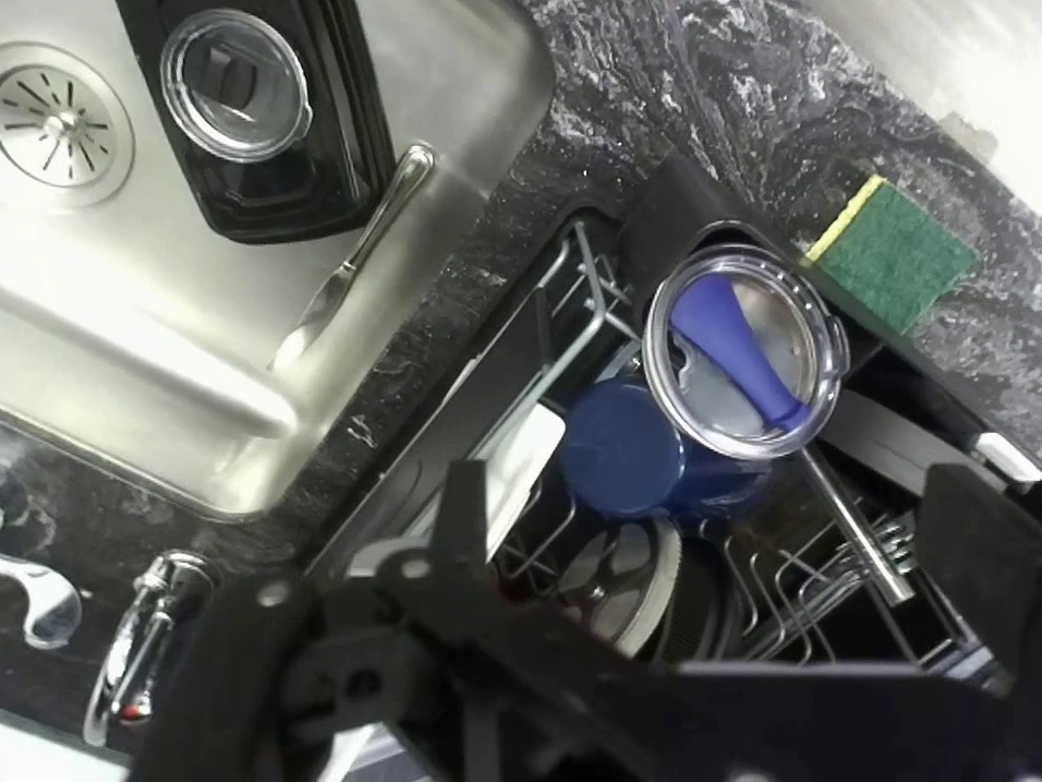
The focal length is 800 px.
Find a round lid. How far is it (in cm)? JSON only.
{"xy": [228, 65], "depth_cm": 48.7}
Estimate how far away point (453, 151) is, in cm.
56.8
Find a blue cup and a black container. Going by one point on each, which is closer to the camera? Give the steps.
Blue cup: at (640, 472), depth ≈ 33.7 cm
Black container: at (295, 196), depth ≈ 54.0 cm
Comparison: 33.7 < 54.0
Closer: blue cup
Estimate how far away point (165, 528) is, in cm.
58.6
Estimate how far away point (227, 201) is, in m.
0.538
